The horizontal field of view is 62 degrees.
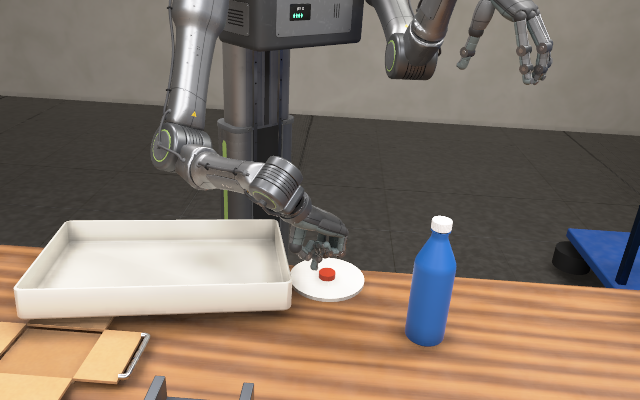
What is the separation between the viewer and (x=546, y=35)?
2.976ft

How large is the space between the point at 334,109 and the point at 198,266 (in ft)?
13.579

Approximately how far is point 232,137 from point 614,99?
14.975ft

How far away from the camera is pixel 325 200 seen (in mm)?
3396

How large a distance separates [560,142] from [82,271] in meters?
4.562

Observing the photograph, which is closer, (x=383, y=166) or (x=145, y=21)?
(x=383, y=166)

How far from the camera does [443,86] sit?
499.7 centimetres

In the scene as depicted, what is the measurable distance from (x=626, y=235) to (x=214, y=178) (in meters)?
2.366

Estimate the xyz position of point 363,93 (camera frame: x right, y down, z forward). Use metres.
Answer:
(0.411, -1.006, 5.065)

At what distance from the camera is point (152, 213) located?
3.112 m

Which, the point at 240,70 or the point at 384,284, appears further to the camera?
the point at 240,70

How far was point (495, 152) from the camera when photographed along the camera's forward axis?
4.428 m

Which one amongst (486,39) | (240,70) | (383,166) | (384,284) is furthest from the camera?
(486,39)

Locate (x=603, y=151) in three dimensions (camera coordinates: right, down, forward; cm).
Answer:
(243.0, -41.6, 459.6)

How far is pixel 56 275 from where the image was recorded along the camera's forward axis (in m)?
1.077

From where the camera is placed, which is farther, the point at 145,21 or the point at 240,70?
the point at 145,21

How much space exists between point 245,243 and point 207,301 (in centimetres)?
31.9

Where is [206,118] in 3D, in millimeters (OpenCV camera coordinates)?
(-1038, -745, 4902)

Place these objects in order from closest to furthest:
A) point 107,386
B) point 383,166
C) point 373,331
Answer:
point 107,386 < point 373,331 < point 383,166

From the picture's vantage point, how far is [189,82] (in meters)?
1.143

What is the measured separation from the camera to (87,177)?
11.614ft

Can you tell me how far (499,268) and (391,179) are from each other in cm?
121.6

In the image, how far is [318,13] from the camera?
4.470 ft
